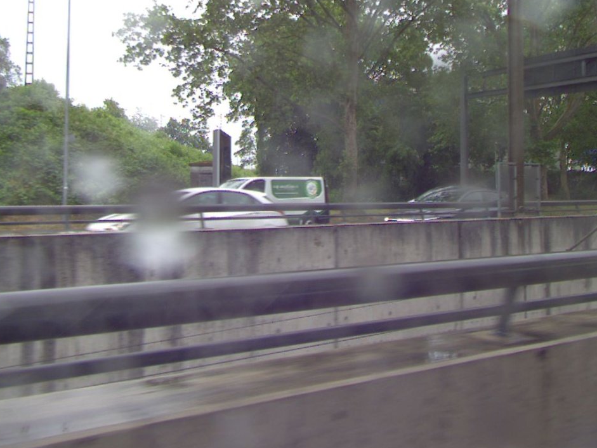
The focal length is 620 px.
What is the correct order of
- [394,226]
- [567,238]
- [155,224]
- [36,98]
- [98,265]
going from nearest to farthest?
[98,265], [155,224], [394,226], [567,238], [36,98]

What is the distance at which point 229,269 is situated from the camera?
11.0m

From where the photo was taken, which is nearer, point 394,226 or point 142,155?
point 394,226

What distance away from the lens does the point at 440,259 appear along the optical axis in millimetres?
14167

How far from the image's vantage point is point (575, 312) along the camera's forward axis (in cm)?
1714

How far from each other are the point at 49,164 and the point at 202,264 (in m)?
15.1

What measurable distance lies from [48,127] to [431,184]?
37.1 meters

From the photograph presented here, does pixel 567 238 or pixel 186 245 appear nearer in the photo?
pixel 186 245

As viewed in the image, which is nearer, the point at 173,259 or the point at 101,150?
the point at 173,259

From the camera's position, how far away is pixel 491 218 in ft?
49.4

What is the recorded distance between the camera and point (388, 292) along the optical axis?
13254mm

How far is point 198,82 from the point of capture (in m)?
28.7

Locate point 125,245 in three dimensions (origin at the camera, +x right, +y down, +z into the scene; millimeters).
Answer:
(-2780, 332, 9829)

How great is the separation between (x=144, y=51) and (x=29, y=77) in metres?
8.80

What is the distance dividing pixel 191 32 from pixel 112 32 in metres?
3.65

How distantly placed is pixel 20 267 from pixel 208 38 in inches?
752

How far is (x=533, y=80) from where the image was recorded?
30.3m

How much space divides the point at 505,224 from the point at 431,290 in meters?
2.87

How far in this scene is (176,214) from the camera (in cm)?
1087

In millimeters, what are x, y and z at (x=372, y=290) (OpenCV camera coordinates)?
(1453, 1287, 13020)

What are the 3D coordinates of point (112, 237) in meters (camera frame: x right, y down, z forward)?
(-2.95, 0.20, 9.71)

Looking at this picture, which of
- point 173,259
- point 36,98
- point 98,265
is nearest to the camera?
point 98,265

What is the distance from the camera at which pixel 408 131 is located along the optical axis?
162 feet
